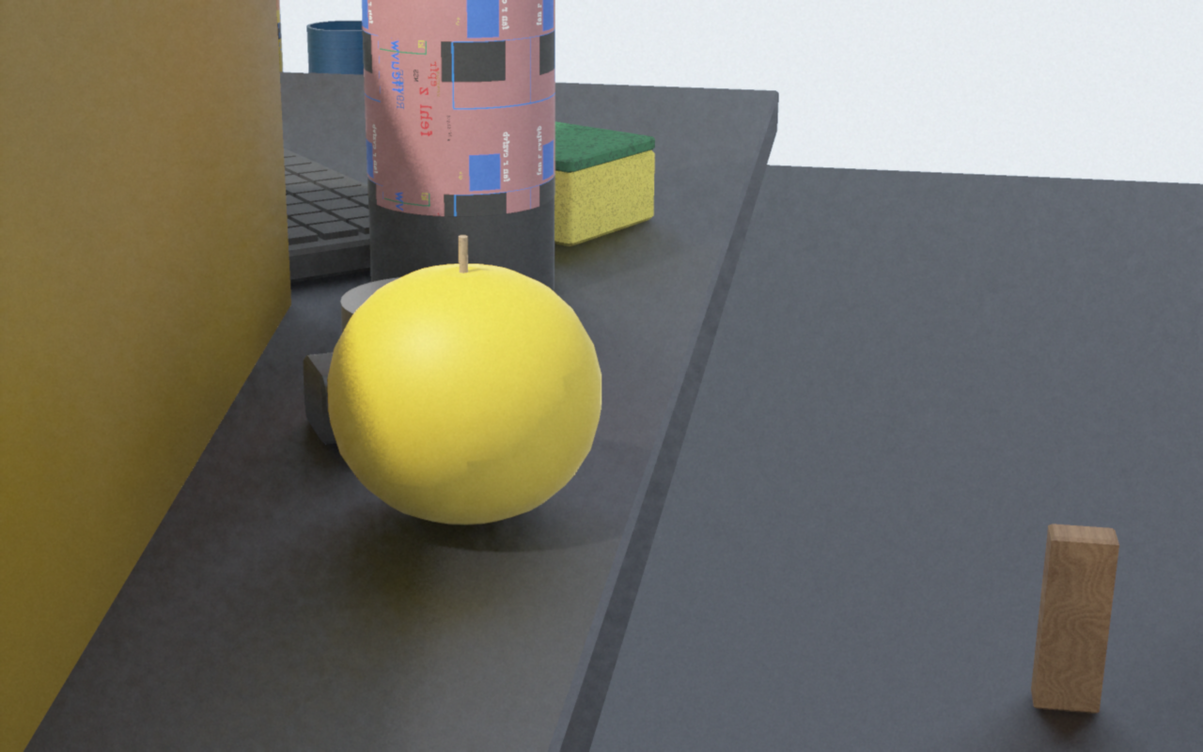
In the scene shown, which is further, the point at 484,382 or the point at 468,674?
the point at 484,382

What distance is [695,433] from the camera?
295.5 cm

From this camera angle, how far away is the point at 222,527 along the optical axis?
0.490m

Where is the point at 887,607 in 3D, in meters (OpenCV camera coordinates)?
(0.388, 0.314, 2.345)

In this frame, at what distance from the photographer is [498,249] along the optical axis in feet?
2.231

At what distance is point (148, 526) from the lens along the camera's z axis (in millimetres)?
480

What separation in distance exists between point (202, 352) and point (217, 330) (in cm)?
2.2

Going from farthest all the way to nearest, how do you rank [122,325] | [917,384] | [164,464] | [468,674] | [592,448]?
1. [917,384]
2. [592,448]
3. [164,464]
4. [122,325]
5. [468,674]

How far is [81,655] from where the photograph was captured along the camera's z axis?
16.49 inches

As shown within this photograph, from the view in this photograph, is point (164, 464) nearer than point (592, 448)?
Yes

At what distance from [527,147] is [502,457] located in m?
0.242

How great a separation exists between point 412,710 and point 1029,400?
9.361 ft

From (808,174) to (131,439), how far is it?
4516mm

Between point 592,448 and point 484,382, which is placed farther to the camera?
point 592,448

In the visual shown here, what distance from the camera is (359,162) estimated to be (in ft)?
3.112

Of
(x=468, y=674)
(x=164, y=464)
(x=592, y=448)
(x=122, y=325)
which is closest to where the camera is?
(x=468, y=674)

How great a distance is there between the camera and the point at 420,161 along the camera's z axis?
0.666 meters

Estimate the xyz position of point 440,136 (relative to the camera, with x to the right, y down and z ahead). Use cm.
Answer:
(-6.2, -9.2, 66.1)

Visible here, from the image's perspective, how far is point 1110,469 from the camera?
111.15 inches

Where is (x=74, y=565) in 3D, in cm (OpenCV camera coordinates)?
(-12.6, 4.5, 41.3)

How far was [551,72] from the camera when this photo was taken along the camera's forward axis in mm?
681

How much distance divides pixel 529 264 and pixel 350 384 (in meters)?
0.232

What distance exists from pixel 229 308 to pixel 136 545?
132mm
